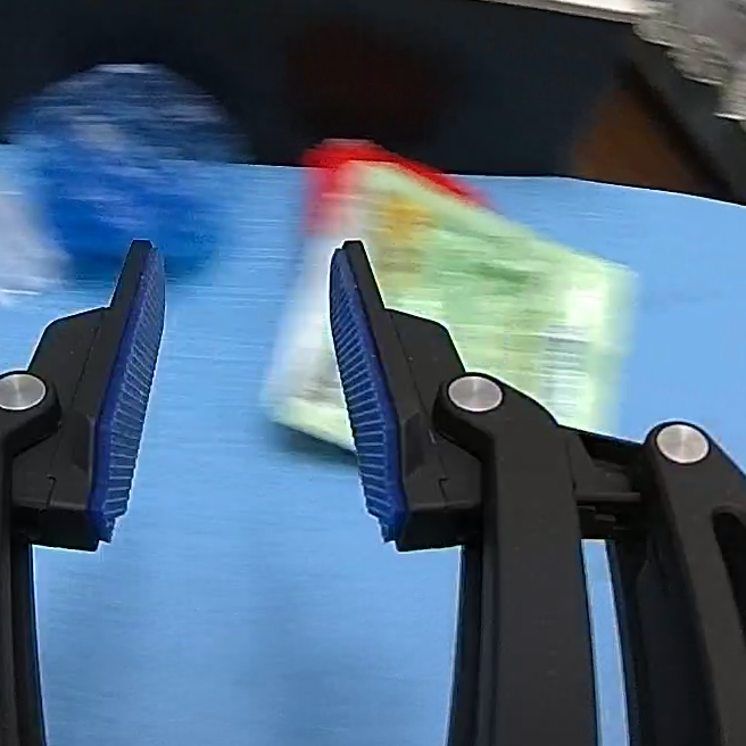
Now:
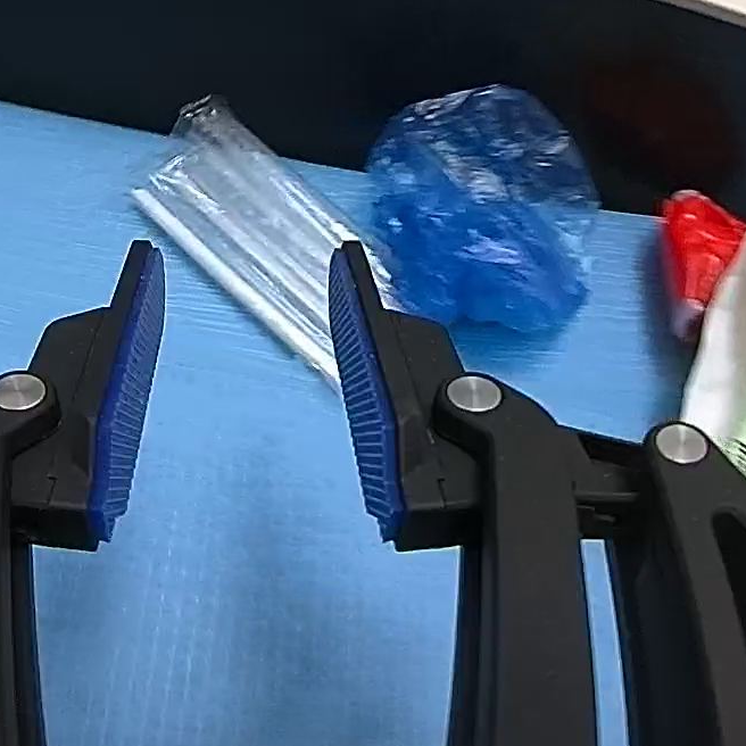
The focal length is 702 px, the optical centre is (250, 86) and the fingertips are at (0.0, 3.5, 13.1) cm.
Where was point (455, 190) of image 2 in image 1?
[99, 154]
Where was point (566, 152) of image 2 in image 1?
[211, 114]
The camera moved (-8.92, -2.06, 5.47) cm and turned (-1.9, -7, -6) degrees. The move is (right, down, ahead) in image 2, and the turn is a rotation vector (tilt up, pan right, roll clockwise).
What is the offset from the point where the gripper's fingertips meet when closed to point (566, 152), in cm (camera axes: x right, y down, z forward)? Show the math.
In image 1: (211, 114)
Lens distortion: too large to triangulate
Depth: about 21.4 cm
Right of the camera: about 10.4 cm
Down from the camera: about 2.2 cm
Offset = (right, down, depth) - fingertips = (10.4, 2.2, 21.4) - (0.0, 3.5, 13.1) = (10.4, -1.3, 8.3) cm
Is that point where the fingertips would close? no
